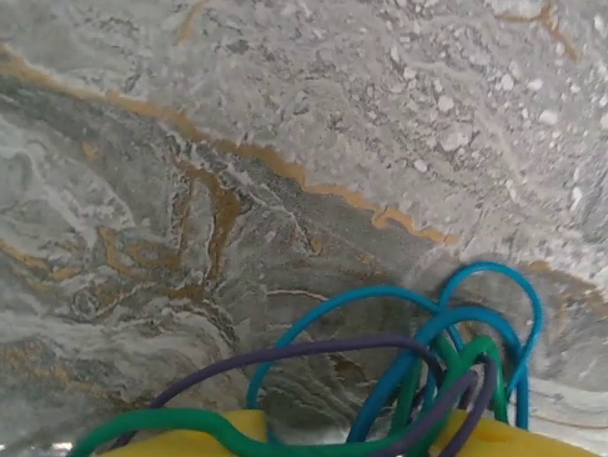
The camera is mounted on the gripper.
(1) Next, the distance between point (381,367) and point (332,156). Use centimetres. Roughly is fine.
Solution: 5 centimeters
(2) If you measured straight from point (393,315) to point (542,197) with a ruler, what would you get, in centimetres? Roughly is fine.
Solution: 4 centimeters
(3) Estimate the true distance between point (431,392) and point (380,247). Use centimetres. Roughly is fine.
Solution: 3 centimeters
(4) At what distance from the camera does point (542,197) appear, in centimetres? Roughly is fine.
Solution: 10 centimeters
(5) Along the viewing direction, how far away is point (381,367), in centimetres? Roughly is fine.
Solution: 10 centimeters
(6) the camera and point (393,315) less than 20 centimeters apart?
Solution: yes
